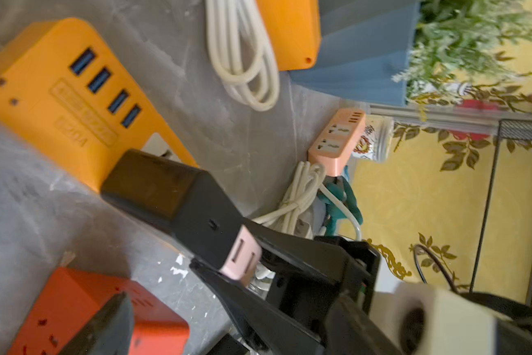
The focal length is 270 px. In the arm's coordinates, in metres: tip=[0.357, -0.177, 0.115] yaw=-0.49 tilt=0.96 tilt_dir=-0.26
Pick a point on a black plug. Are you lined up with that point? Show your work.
Black plug: pixel (171, 198)
Spot straight below the gripper: (77, 220)
Error right in the image ~ 0.007 m
Error up in the image ~ 0.029 m
Image right, in the arm's axes = (cos(yaw), sin(yaw)) = (cos(-0.49), sin(-0.49)) = (0.882, -0.471)
Image up, in the arm's axes = (-sin(yaw), cos(yaw)) = (0.471, 0.882)
Move = error right * image right + error up * image up = 0.007 * (0.882, -0.471) + 0.029 * (0.471, 0.882) = (0.020, 0.022) m
Goal = tip + move = (0.357, -0.177) + (0.020, 0.022) = (0.377, -0.155) m
Length of the move = sqrt(0.020**2 + 0.022**2) = 0.030 m
Lined up (within 0.02 m)? 0.030 >= 0.02, so no
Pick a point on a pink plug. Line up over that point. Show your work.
Pink plug: pixel (241, 257)
Spot straight below the gripper: (77, 220)
Error right in the image ~ 0.047 m
Error up in the image ~ -0.017 m
Image right, in the arm's axes = (cos(yaw), sin(yaw)) = (cos(-0.49), sin(-0.49)) = (0.882, -0.471)
Image up, in the arm's axes = (-sin(yaw), cos(yaw)) = (0.471, 0.882)
Move = error right * image right + error up * image up = 0.047 * (0.882, -0.471) + (-0.017) * (0.471, 0.882) = (0.033, -0.037) m
Goal = tip + move = (0.357, -0.177) + (0.033, -0.037) = (0.390, -0.214) m
Length of the move = sqrt(0.033**2 + (-0.037)**2) = 0.050 m
Lined up already (within 0.02 m)? 0.050 >= 0.02, so no
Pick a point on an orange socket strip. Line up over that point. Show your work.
Orange socket strip: pixel (45, 96)
Spot straight below the gripper: (77, 220)
Error right in the image ~ -0.017 m
Error up in the image ~ 0.067 m
Image right, in the arm's axes = (cos(yaw), sin(yaw)) = (cos(-0.49), sin(-0.49)) = (0.882, -0.471)
Image up, in the arm's axes = (-sin(yaw), cos(yaw)) = (0.471, 0.882)
Move = error right * image right + error up * image up = -0.017 * (0.882, -0.471) + 0.067 * (0.471, 0.882) = (0.017, 0.067) m
Goal = tip + move = (0.357, -0.177) + (0.017, 0.067) = (0.374, -0.110) m
Length of the move = sqrt(0.017**2 + 0.067**2) = 0.069 m
Lined up already (within 0.02 m)? 0.069 >= 0.02, so no
